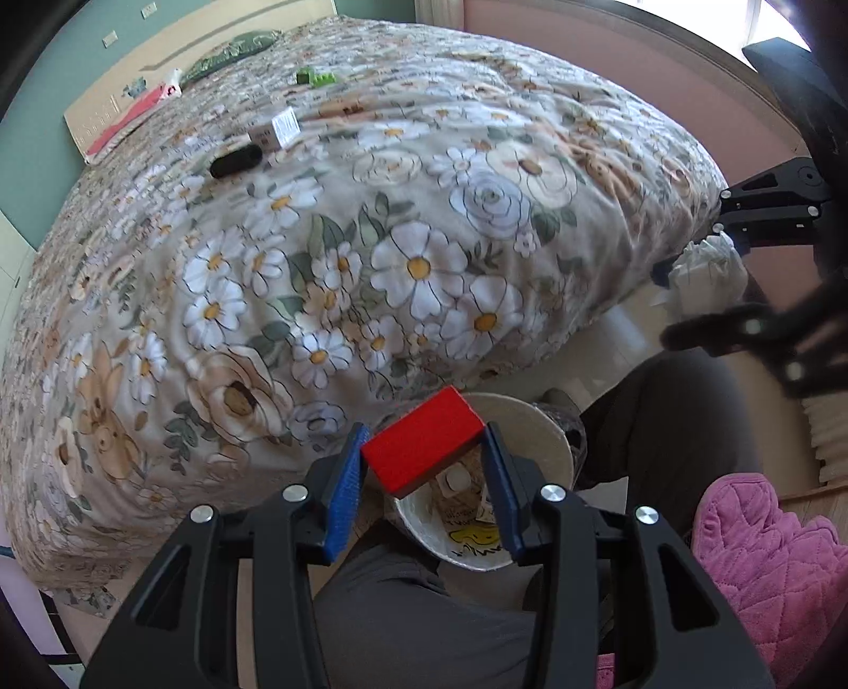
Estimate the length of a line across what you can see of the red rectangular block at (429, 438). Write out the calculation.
True size ≈ 4.0 cm
Edges: (375, 476), (472, 409)
Apparent size = √((472 - 375)² + (476 - 409)²) = 118 px
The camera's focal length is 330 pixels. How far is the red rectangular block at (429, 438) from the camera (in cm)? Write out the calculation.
Depth = focal length × true size / apparent size = 330 × 4.0 / 118 = 11.2 cm
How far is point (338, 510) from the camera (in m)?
0.08
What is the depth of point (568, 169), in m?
0.27
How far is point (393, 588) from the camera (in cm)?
27.0
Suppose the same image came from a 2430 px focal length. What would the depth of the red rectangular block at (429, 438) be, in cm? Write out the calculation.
Depth = focal length × true size / apparent size = 2430 × 4.0 / 118 = 82.4 cm
